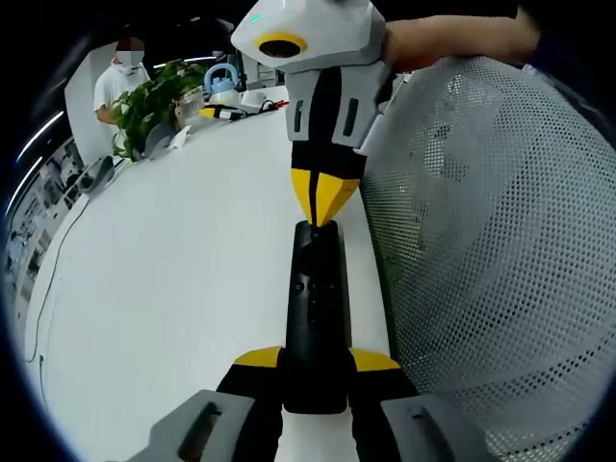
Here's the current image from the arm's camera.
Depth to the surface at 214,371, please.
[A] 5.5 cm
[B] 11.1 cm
B
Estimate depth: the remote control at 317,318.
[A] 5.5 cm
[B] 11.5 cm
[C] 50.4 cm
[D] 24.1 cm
B
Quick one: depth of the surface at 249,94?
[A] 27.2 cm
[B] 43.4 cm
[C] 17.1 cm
B
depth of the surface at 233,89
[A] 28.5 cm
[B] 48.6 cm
B
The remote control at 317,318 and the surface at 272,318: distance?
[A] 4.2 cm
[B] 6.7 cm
A
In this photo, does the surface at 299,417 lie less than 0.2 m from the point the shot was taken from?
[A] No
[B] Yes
B
